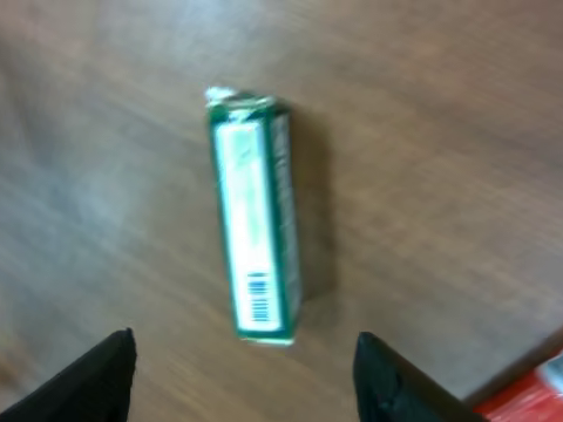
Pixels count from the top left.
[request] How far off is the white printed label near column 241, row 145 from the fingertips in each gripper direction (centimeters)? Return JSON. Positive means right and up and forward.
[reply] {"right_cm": -0.1, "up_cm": 3.4, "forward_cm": 6.6}
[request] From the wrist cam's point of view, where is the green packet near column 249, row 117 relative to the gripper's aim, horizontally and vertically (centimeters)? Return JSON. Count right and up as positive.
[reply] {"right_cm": 0.2, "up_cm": 4.4}
